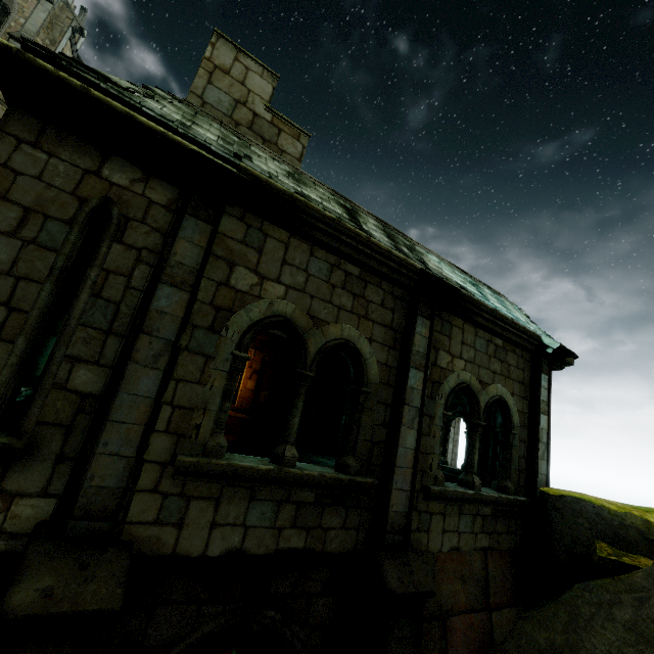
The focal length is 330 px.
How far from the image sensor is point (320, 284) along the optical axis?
467 centimetres

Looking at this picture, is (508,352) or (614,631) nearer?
(614,631)

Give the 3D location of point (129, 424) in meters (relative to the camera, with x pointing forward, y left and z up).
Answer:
(3.30, 1.99, -0.98)

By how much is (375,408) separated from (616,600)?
12.7ft

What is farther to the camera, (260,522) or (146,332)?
(260,522)

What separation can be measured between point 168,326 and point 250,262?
4.14 feet

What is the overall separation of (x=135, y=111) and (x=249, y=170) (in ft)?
4.61

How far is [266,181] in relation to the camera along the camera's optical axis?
4129mm

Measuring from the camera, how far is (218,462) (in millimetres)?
3496

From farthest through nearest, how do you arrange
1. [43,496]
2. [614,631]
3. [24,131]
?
[614,631], [24,131], [43,496]

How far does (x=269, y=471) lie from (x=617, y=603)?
4820mm

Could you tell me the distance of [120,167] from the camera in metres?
3.63

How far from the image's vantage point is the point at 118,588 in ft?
9.27

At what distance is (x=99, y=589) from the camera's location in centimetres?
276

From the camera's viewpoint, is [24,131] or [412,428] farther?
[412,428]

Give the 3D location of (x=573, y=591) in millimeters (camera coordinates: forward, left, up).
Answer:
(4668, -3523, -3771)

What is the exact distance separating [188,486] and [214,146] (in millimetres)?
4232

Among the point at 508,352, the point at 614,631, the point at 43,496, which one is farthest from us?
the point at 508,352

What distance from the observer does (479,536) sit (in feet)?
19.0

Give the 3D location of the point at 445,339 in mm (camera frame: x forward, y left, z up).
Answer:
(5930, -2140, -232)

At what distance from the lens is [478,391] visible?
625 cm

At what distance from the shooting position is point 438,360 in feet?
18.9

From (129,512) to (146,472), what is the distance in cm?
37
